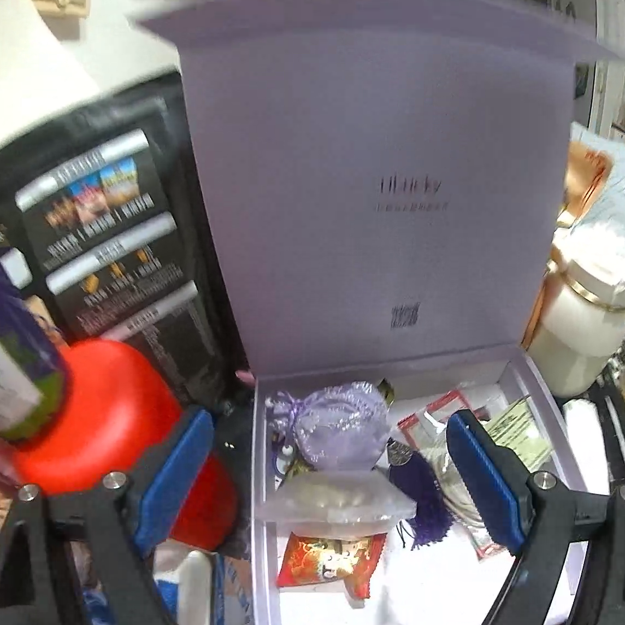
How wide is the purple sachet pouch at (341, 428), for grasping purposes?
6.6 centimetres
For the purple sachet pouch at (341, 428) and the lilac gift box at (381, 137), whose distance to the camera is larger?
The purple sachet pouch
